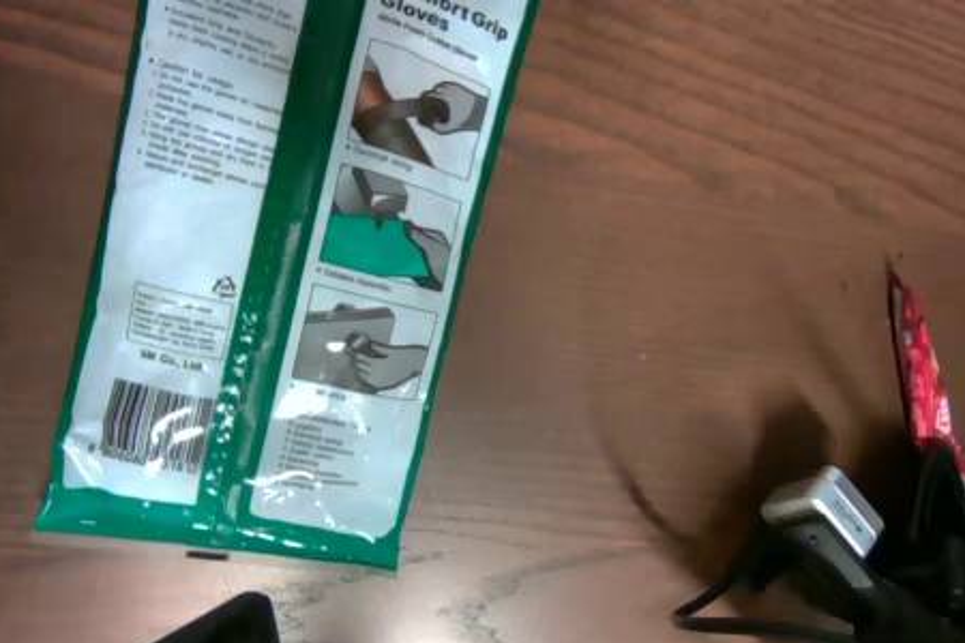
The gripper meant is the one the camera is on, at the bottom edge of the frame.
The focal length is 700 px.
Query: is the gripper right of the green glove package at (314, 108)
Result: Yes.
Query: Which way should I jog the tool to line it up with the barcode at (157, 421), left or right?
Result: Left.
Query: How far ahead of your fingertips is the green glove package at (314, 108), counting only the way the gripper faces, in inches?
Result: 8.3 inches.
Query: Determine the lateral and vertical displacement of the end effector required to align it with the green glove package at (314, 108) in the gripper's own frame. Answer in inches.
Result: Left by 3.7 inches and up by 2.0 inches.
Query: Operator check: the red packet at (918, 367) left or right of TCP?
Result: Right.
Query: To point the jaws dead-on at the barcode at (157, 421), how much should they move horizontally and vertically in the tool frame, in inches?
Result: Left by 6.2 inches and down by 2.2 inches.
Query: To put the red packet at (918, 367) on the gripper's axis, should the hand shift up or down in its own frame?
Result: Down.
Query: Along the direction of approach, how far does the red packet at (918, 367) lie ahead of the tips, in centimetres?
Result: 27.1 centimetres.
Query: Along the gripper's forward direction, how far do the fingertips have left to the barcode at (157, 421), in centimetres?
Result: 16.2 centimetres.
